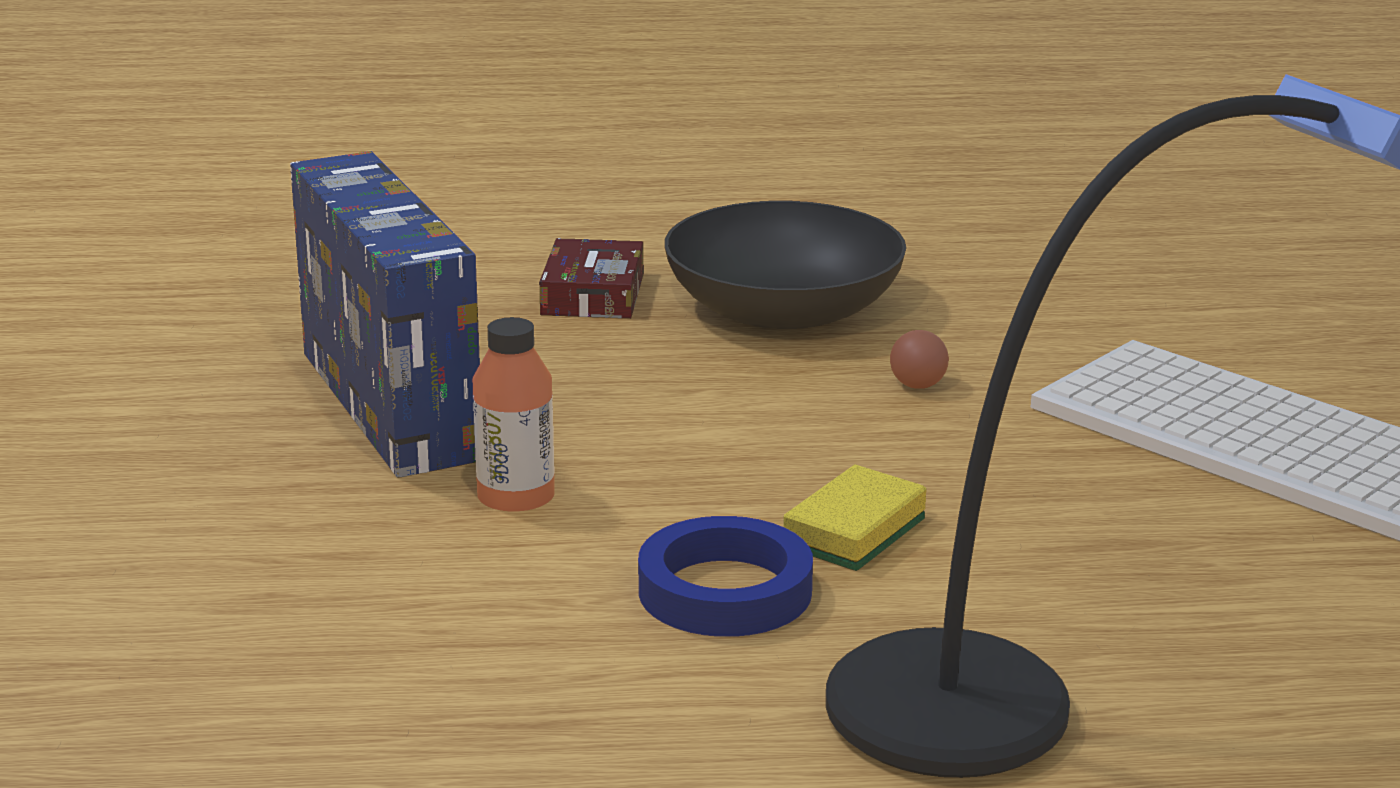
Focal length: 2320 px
The camera sees the box at [388, 310] at a depth of 5.0 feet.
The z-distance from the camera to the bowl at [784, 261] is 6.2 feet.
By my estimate, the ball at [919, 359] is 5.5 feet from the camera.
The spot at [1127, 417] lies at roughly 5.3 feet from the camera.
From the camera's viewpoint, the farther of the spot at [867, 701] and the spot at [1098, 411] is the spot at [1098, 411].
Between the spot at [1378, 100] and the spot at [394, 470], the one lying at greater depth is the spot at [1378, 100].
By my estimate, the spot at [518, 349] is 4.9 feet from the camera.
The bowl at [784, 261] lies at a distance from the spot at [518, 349] of about 1.5 feet.
